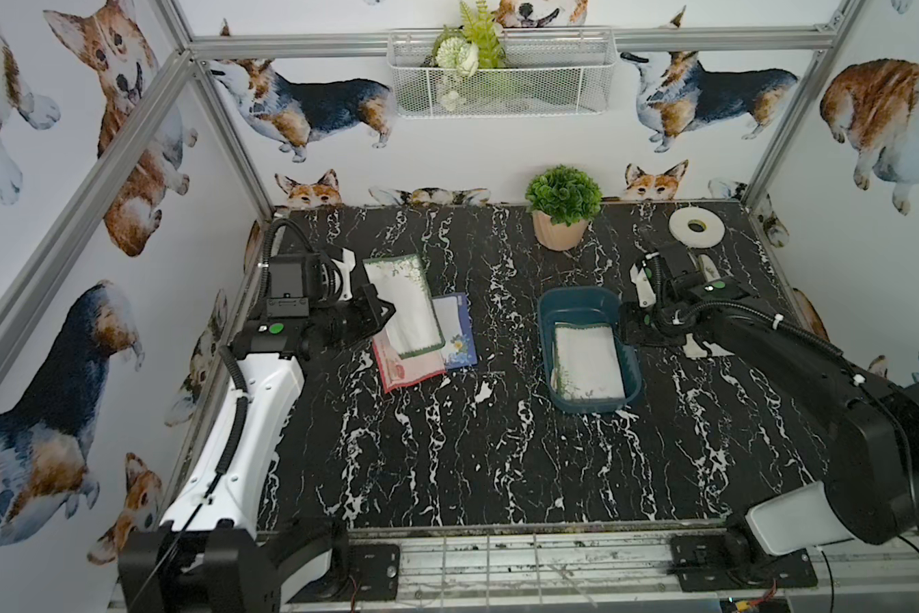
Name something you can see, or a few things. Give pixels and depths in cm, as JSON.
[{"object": "beige ribbed plant pot", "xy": [559, 237], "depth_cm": 109.6}, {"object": "white tape roll", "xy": [678, 227], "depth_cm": 119.4}, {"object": "green artificial potted plant", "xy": [566, 195], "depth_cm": 101.8}]
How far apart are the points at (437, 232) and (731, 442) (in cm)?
72.5
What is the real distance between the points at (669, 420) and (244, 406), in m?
0.71
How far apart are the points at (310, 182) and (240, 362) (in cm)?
76.2
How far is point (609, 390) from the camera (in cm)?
91.5
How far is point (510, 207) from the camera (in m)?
1.24
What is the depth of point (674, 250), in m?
0.70
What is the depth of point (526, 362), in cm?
97.6
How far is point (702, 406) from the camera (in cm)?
91.9
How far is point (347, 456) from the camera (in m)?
0.86
